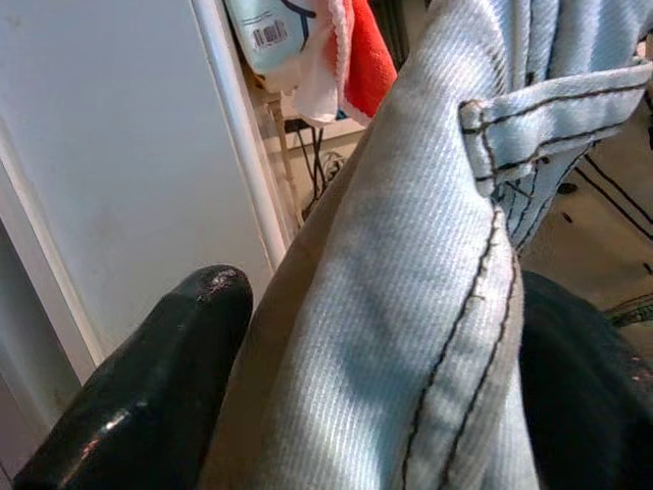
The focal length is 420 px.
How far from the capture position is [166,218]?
26.2 cm

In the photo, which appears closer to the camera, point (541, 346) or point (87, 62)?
point (541, 346)

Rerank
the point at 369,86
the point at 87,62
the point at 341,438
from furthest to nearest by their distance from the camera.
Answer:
the point at 369,86 → the point at 87,62 → the point at 341,438

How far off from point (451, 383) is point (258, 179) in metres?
0.223

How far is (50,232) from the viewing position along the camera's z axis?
245mm

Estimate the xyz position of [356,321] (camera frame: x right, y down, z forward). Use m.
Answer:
(0.004, 0.012, 0.065)

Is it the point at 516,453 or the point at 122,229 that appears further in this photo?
the point at 122,229

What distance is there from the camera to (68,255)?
25.1 cm

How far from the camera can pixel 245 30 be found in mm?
273

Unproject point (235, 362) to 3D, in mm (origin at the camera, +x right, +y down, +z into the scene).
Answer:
(-20, 25, 89)

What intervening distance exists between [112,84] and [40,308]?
148 mm

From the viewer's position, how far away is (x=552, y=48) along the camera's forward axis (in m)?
0.075

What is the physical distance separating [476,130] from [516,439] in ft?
0.167

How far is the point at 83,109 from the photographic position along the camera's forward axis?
0.242 meters

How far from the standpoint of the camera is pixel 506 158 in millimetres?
71

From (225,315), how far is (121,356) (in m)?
0.024

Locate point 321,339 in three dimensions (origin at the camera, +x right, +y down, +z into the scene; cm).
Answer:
(-0.1, 1.5, 6.5)

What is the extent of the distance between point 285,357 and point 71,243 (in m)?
0.239

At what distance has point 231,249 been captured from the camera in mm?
272

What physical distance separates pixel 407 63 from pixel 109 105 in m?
0.227

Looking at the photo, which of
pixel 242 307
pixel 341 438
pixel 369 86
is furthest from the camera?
pixel 369 86

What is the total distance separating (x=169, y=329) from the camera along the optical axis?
0.229ft

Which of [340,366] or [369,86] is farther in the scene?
[369,86]
